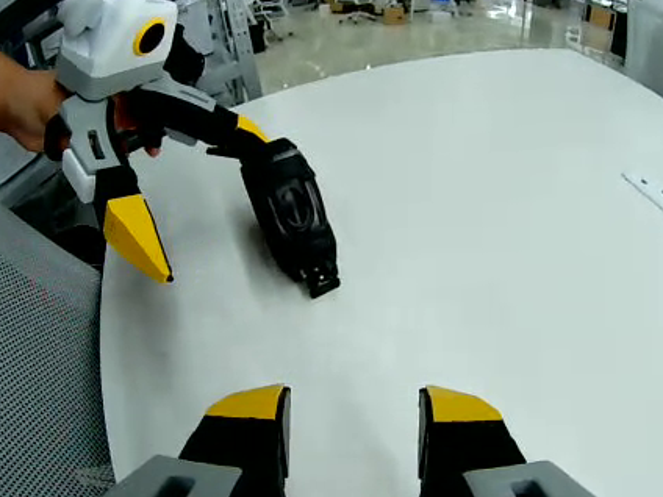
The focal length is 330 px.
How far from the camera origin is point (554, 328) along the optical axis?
0.611 ft

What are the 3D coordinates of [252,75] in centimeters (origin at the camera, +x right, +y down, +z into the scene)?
(-28.6, -59.5, 101.9)

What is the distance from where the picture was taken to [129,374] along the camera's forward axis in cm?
20.9

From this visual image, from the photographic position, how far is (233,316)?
0.234 metres

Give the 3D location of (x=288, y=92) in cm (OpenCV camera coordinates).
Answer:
(-7.7, -26.4, 51.9)

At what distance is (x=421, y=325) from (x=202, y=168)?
12.26 inches

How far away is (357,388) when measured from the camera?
19.0cm

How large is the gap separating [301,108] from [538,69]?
0.458 m

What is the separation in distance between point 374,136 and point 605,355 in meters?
0.319

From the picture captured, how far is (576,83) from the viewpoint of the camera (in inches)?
16.89

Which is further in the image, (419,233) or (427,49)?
(427,49)

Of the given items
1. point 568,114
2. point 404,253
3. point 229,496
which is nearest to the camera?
point 229,496

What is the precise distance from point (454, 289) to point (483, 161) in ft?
0.534

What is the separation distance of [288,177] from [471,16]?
4.863 m

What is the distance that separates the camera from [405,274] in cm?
23.6

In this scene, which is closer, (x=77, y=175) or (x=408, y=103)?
(x=77, y=175)

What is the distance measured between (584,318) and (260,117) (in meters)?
0.477

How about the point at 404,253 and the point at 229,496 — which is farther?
the point at 404,253

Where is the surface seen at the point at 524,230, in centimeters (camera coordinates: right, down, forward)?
(16.1, -1.3, 24.3)

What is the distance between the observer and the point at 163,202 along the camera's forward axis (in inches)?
13.48

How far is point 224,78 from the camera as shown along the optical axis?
0.990 metres

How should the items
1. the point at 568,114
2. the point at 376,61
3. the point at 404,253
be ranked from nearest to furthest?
the point at 404,253 < the point at 568,114 < the point at 376,61

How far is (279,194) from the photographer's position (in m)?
0.223
